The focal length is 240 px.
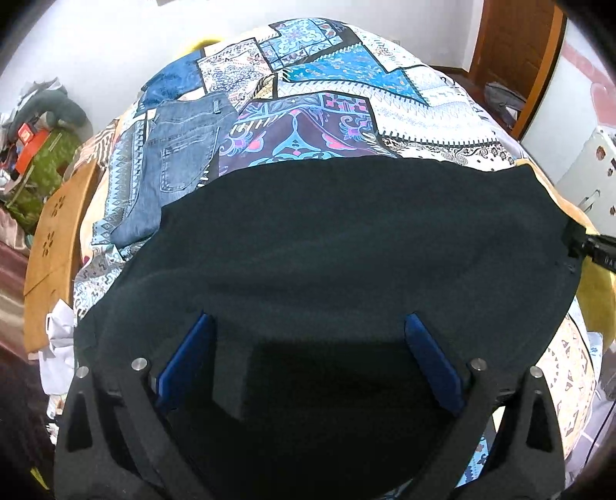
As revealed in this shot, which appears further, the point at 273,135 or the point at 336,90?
the point at 336,90

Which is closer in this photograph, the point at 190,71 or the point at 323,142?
the point at 323,142

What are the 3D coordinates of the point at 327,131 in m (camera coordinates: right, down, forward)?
(0.020, -0.132, 0.246)

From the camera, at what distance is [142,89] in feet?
1.544

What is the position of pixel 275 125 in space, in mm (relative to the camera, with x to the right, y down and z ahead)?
(-38, -136, 235)

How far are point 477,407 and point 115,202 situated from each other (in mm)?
503

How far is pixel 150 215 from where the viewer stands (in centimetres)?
28.9

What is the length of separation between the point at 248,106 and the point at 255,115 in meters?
0.024

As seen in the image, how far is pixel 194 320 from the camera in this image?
9.5cm

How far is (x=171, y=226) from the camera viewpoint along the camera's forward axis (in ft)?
0.591

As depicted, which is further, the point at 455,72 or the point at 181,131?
the point at 455,72

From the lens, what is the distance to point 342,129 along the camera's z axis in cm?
25.1

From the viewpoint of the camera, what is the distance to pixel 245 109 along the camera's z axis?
252mm

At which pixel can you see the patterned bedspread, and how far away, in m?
(327, 115), 0.252 m

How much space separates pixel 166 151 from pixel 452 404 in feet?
1.572

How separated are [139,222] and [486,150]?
1.734 ft

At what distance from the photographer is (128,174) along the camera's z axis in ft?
1.152

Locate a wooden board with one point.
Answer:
(54, 231)

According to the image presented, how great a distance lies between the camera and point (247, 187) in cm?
16.8
